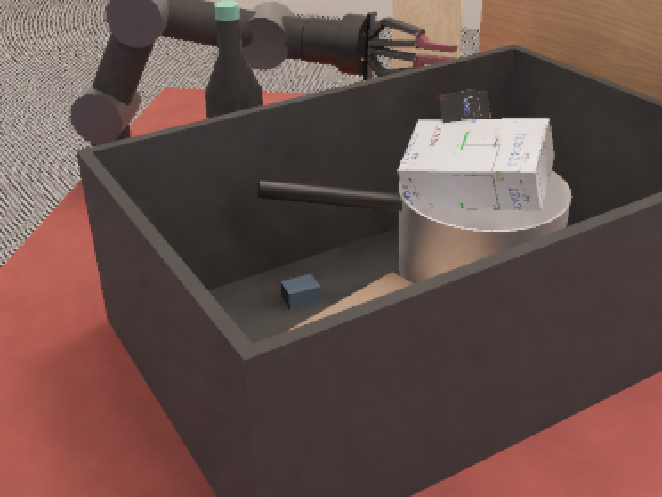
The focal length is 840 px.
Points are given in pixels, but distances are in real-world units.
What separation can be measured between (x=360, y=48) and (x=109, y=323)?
503mm

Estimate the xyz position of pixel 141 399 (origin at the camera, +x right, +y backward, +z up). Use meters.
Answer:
(-0.196, -0.868, -0.156)

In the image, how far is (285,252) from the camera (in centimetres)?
106.5

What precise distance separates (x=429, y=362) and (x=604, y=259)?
19.1 cm

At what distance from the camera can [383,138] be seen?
3.492 feet

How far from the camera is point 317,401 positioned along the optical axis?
25.02 inches

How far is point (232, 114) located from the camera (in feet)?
3.088

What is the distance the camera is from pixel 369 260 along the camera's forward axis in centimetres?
108.0

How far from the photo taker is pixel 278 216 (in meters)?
1.033

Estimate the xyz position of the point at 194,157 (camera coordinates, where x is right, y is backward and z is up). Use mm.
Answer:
(-152, -933, 102)

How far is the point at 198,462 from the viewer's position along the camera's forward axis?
784 mm

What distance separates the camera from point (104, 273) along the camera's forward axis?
92.3 centimetres

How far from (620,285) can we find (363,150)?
0.388 m

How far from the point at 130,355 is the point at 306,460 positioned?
1.096 ft
